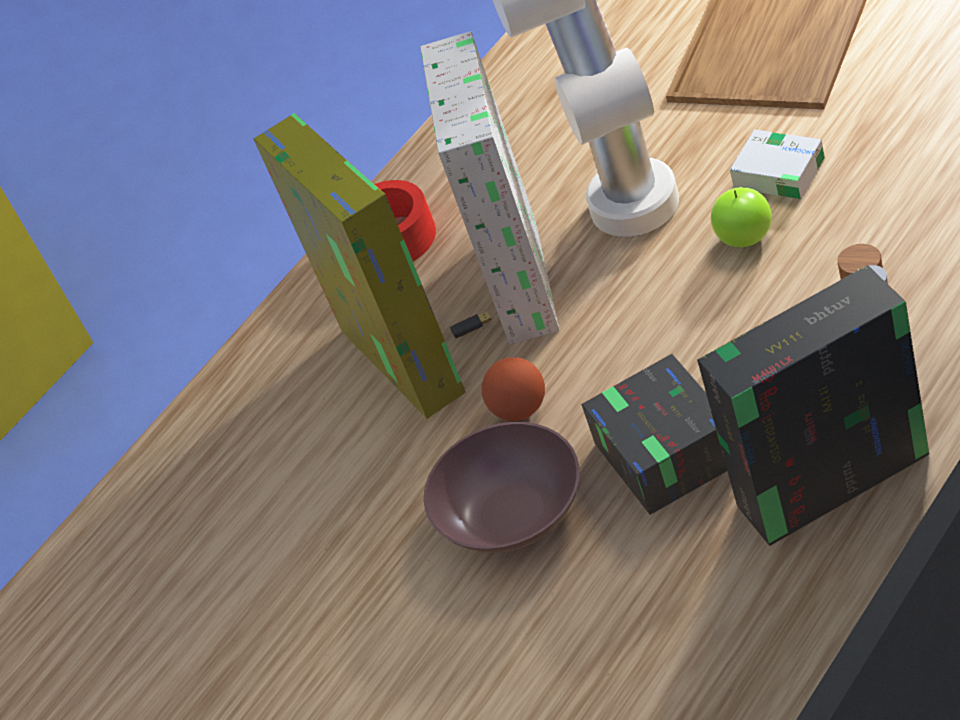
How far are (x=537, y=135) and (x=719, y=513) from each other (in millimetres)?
650

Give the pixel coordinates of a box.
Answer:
[361, 263]

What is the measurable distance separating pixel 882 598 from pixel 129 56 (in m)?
2.985

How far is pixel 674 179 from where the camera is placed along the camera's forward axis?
215.4 centimetres

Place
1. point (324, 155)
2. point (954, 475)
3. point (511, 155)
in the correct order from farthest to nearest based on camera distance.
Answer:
point (511, 155) > point (324, 155) > point (954, 475)

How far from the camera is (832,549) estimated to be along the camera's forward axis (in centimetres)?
179.1

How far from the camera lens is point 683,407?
1874 mm

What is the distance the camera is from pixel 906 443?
1809 mm

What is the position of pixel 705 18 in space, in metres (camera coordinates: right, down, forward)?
(0.280, -0.425, 2.373)

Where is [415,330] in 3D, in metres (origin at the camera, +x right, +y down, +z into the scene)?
(-0.067, -0.030, 1.969)

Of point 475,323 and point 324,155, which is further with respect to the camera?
point 475,323

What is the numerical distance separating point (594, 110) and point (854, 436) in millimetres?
484

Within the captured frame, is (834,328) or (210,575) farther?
(210,575)

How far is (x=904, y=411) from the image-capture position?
70.02 inches

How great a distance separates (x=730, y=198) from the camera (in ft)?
6.774

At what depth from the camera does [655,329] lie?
6.715ft

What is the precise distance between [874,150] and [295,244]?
1511mm

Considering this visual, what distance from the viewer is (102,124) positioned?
12.666 feet
